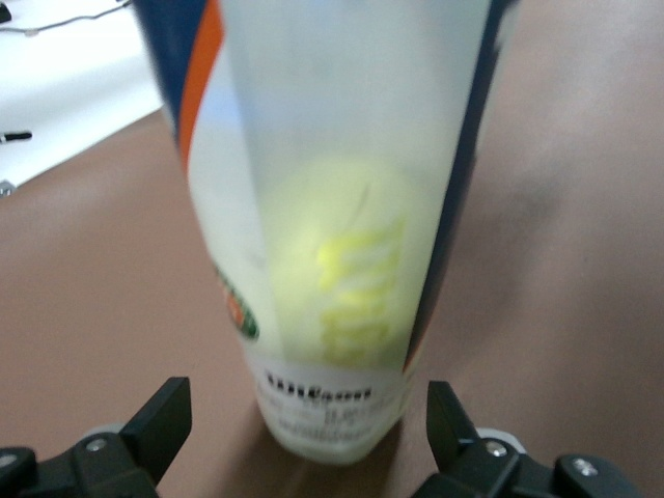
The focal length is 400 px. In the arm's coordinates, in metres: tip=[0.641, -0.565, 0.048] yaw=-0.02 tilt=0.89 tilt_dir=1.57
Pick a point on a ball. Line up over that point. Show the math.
Ball: at (349, 266)
Going straight down, the gripper lands at: (310, 405)
Offset right in the image: about 0.017 m
Offset up in the image: about -0.009 m, after correcting for the viewing angle (in raw pixels, the point is above the landing spot)
Image right, in the arm's axes = (cos(yaw), sin(yaw)) = (cos(-0.02), sin(-0.02)) = (1.000, -0.020)
Image up, in the arm's axes = (-sin(yaw), cos(yaw)) = (0.020, 1.000)
Move = offset right * image right + offset up * image up = 0.017 * (1.000, -0.020) + (-0.009) * (0.020, 1.000) = (0.017, -0.009) m
New position = tip + move = (0.641, -0.565) + (0.017, -0.009) = (0.658, -0.574) m
Distance to move = sqrt(0.017^2 + (-0.009)^2) = 0.019 m
Lined up already (within 0.02 m)? 0.019 < 0.02, so yes
